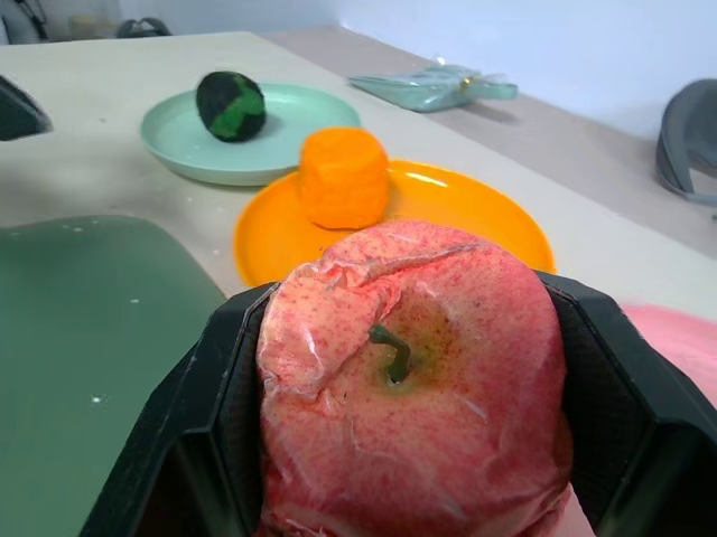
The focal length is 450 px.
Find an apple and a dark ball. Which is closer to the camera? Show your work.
Apple: at (411, 364), depth ≈ 7.0 cm
Dark ball: at (230, 100), depth ≈ 37.6 cm
Compare the depths: 7.0 < 37.6
Answer: apple
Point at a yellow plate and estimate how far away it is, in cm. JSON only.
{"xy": [275, 237], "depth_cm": 28.8}
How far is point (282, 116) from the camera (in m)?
0.44
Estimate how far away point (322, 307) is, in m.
0.07
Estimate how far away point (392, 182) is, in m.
0.34
